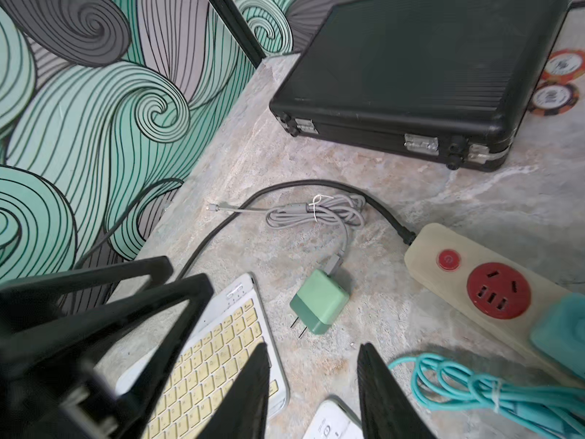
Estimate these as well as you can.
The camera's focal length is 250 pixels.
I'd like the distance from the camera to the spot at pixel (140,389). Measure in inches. About 4.8 in.
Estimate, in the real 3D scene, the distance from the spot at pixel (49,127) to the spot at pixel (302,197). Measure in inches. They're about 16.4 in apart.
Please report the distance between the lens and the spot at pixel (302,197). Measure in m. It's 0.342 m away.
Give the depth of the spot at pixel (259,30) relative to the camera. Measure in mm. 567 mm from the camera.
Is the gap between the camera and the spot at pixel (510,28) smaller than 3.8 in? Nope
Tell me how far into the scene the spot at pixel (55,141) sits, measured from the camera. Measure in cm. 42.3 cm.
